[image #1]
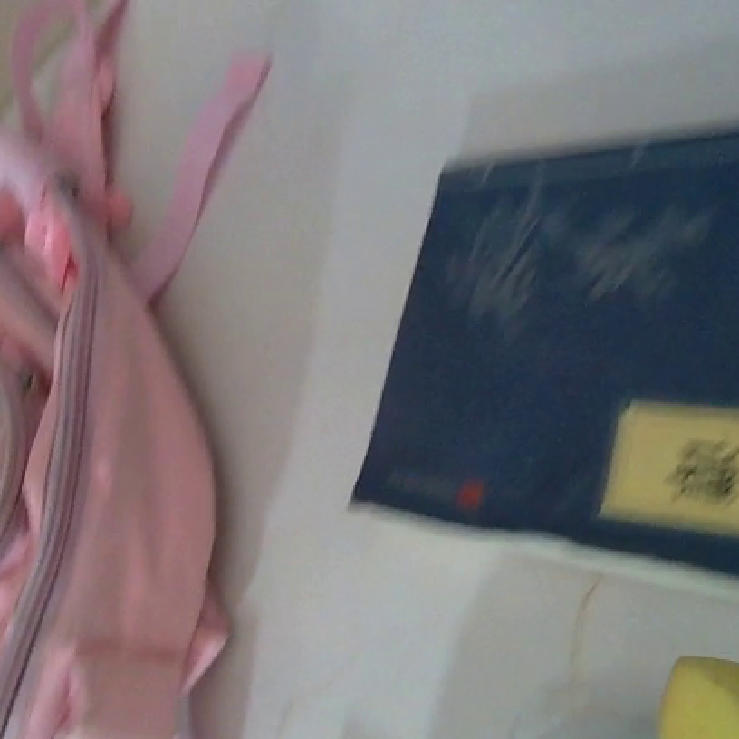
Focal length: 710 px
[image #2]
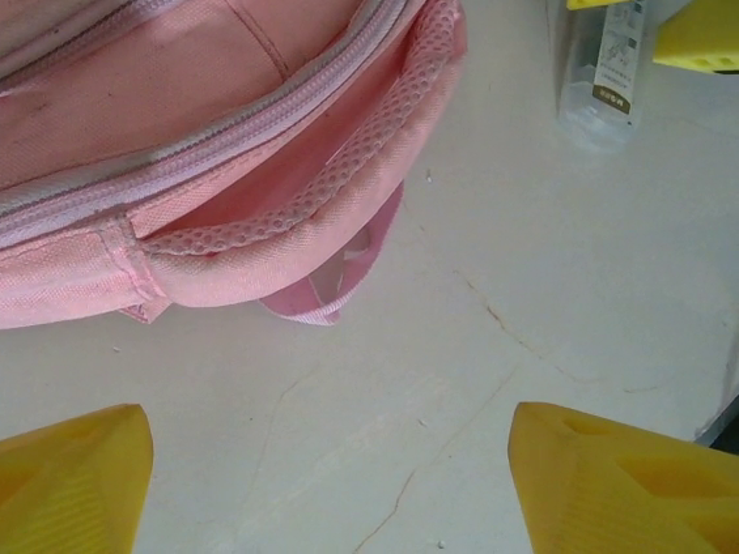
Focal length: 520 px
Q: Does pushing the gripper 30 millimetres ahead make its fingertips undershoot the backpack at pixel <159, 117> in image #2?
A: yes
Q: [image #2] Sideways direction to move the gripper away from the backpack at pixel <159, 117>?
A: right
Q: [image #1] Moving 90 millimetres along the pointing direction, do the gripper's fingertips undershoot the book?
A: yes
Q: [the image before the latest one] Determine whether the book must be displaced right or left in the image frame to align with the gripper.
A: left
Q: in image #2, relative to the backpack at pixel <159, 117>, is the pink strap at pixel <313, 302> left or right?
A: right
